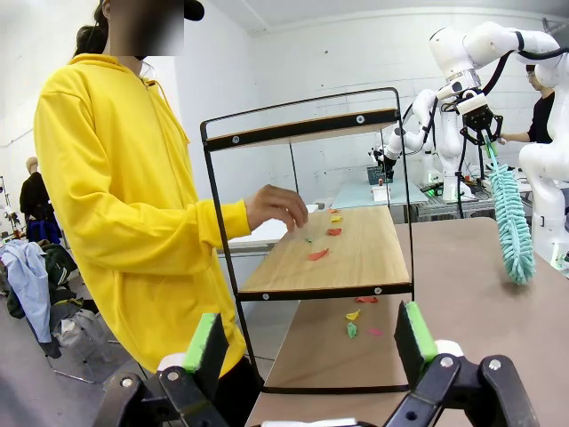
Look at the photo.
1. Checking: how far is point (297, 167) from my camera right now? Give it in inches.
About 141.5in.
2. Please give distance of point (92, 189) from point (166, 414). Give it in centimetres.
Looks like 39.1cm.
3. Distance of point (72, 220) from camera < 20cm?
nope
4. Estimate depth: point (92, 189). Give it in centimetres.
It's roughly 38.3cm from the lens.
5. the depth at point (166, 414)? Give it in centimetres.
Roughly 9.1cm from the viewpoint.
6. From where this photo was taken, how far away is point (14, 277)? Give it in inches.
That's 40.0in.
